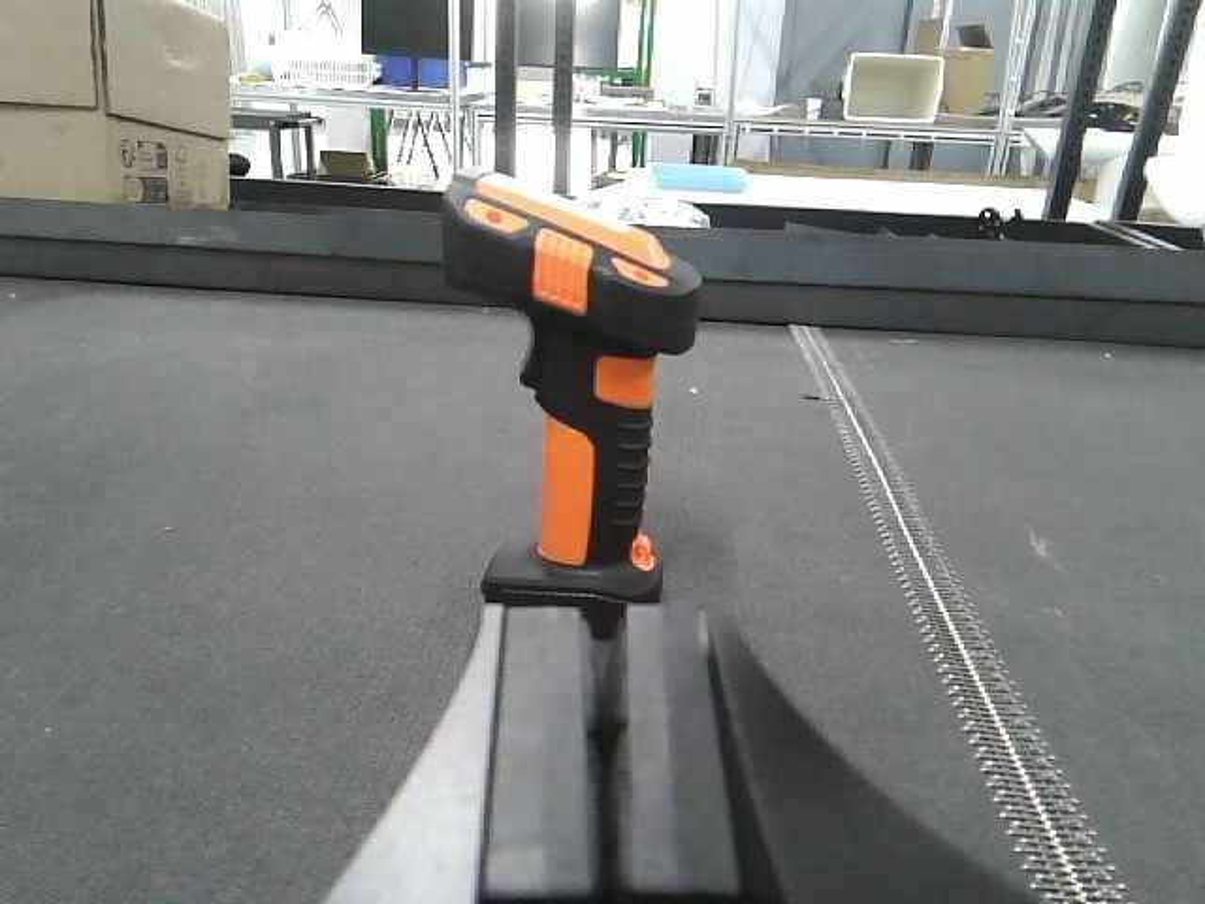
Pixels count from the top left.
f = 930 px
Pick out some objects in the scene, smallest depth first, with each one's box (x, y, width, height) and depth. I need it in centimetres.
1. orange black handheld scanner: [442, 171, 258, 432], 34.5 cm
2. cardboard box: [0, 0, 230, 207], 91.5 cm

